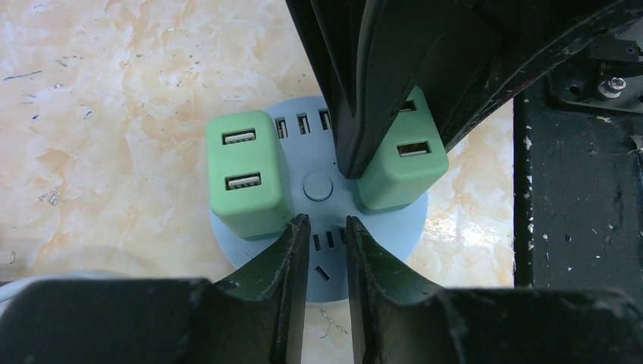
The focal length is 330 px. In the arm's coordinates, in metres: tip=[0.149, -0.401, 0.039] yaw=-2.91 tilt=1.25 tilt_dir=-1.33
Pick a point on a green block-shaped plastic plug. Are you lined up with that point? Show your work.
Green block-shaped plastic plug: at (251, 201)
Where the gripper would land if lowered straight down: (327, 227)
Gap right in the picture ≈ -0.024 m
Gap up in the picture ≈ -0.002 m
Picture right, in the arm's axes = (cos(yaw), sin(yaw)) = (cos(-2.91), sin(-2.91)) = (-0.973, -0.230)
Picture up, in the arm's axes = (-sin(yaw), cos(yaw)) = (0.230, -0.973)
Move = gap right × picture right + gap up × picture up = -0.024 × (-0.973, -0.230) + (-0.002) × (0.230, -0.973) = (0.023, 0.007) m
New position = tip + move = (0.149, -0.401) + (0.023, 0.007) = (0.172, -0.394) m
Length of the move = √(0.023² + 0.007²) = 0.024 m
Lined up (within 0.02 m)? 0.024 ≥ 0.02, so no
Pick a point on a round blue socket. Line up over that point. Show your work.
Round blue socket: at (318, 183)
Where the gripper would land if lowered straight down: (327, 227)
Gap right in the picture ≈ -0.004 m
Gap up in the picture ≈ 0.022 m
Picture right, in the arm's axes = (cos(yaw), sin(yaw)) = (cos(-2.91), sin(-2.91)) = (-0.973, -0.230)
Picture up, in the arm's axes = (-sin(yaw), cos(yaw)) = (0.230, -0.973)
Move = gap right × picture right + gap up × picture up = -0.004 × (-0.973, -0.230) + 0.022 × (0.230, -0.973) = (0.009, -0.020) m
New position = tip + move = (0.149, -0.401) + (0.009, -0.020) = (0.158, -0.421) m
Length of the move = √(0.009² + (-0.020)²) = 0.022 m
Lined up already (within 0.02 m)? 0.022 ≥ 0.02, so no
